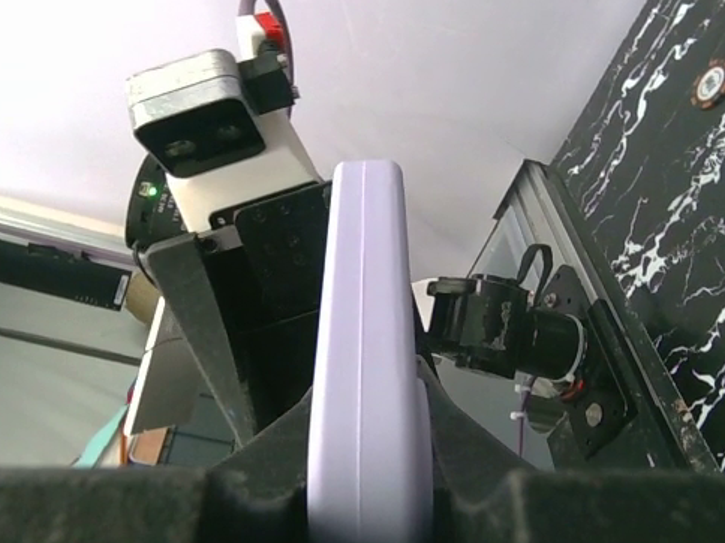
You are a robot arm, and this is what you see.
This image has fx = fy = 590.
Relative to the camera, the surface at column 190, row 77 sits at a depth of 8 in.
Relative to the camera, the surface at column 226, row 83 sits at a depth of 8 in.
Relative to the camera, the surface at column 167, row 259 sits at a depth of 9 in.
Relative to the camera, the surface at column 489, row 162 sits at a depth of 30 in.
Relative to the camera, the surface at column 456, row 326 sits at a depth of 19 in.
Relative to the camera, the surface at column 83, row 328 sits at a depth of 124 in.
